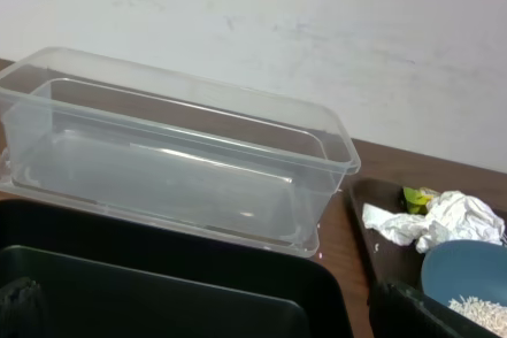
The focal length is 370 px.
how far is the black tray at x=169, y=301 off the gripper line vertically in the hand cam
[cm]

down by 14.2

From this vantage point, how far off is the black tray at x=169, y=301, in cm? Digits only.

28.0

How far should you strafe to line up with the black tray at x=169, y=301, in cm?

left by 2.7

